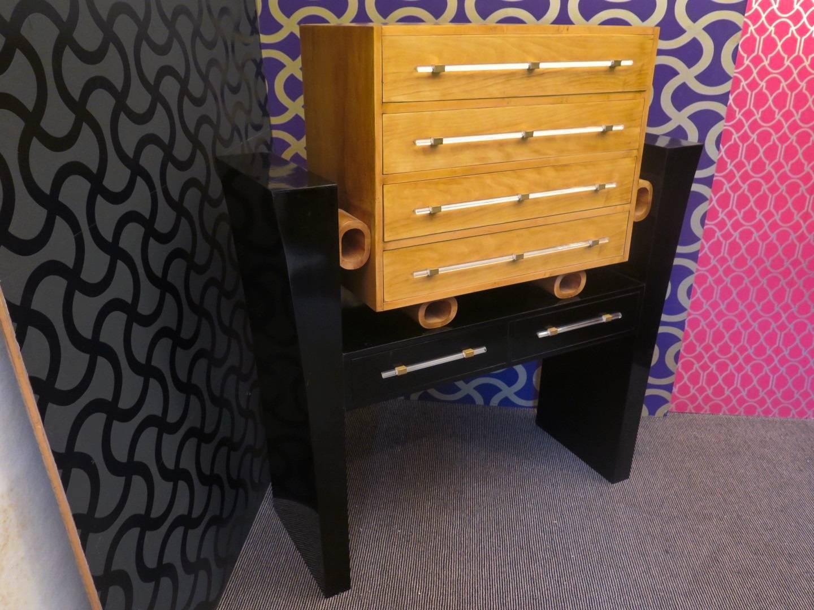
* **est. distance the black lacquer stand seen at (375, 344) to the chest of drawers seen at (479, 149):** 0.58 metres
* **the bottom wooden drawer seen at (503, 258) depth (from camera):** 2.40 metres
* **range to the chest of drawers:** 2.24 metres
